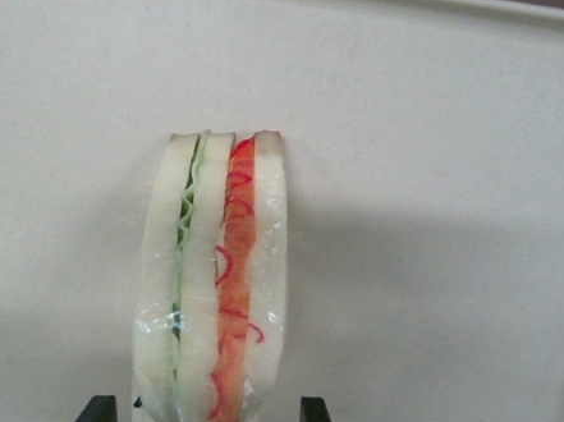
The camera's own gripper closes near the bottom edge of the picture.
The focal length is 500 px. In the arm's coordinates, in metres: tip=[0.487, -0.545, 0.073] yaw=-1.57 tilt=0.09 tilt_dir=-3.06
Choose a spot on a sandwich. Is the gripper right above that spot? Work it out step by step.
Sandwich: at (211, 329)
Where the gripper would land: (210, 417)
Offset right in the image ≈ 0.001 m
Offset up in the image ≈ 0.033 m
Image right, in the arm's axes = (cos(yaw), sin(yaw)) = (cos(-1.57), sin(-1.57)) = (0.001, -1.000)
Image up, in the arm's axes = (-sin(yaw), cos(yaw)) = (1.000, 0.001)
Move = offset right * image right + offset up * image up = 0.001 * (0.001, -1.000) + 0.033 * (1.000, 0.001) = (0.033, -0.001) m
New position = tip + move = (0.487, -0.545) + (0.033, -0.001) = (0.520, -0.546) m
Distance to move = sqrt(0.033^2 + (-0.001)^2) = 0.033 m
Lined up (within 0.02 m)? 0.033 >= 0.02, so no
